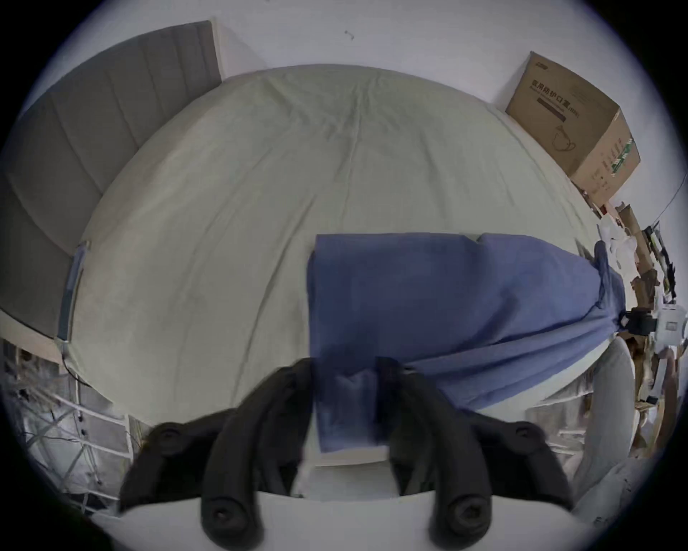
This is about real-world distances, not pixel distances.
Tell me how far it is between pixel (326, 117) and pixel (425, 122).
About 16.9 cm apart.
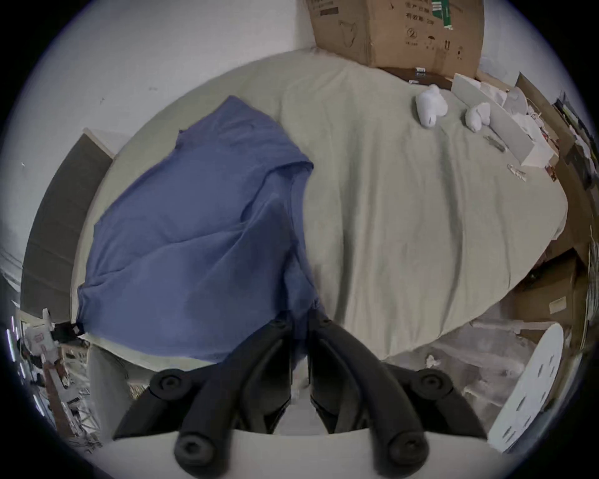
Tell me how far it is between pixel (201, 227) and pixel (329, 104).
About 27.9 cm apart.
